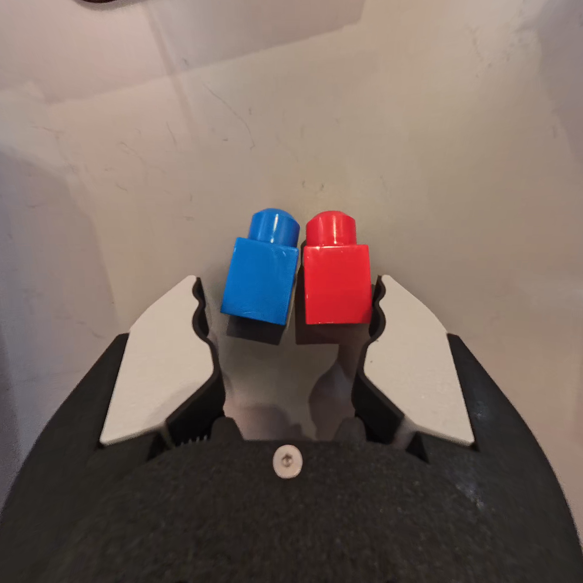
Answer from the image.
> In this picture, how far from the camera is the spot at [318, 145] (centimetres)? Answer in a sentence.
Seen from the camera, the spot at [318, 145] lies at a depth of 15.6 cm.
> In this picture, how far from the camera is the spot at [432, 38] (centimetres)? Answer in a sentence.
Seen from the camera, the spot at [432, 38] lies at a depth of 16.4 cm.
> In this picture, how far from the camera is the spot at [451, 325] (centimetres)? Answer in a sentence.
Seen from the camera, the spot at [451, 325] lies at a depth of 14.4 cm.
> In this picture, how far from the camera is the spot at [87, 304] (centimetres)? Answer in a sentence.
Seen from the camera, the spot at [87, 304] lies at a depth of 14.6 cm.
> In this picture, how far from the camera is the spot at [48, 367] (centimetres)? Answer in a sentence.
Seen from the camera, the spot at [48, 367] lies at a depth of 14.2 cm.
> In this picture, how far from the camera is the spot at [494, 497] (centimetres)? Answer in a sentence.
Seen from the camera, the spot at [494, 497] lies at a depth of 4.7 cm.
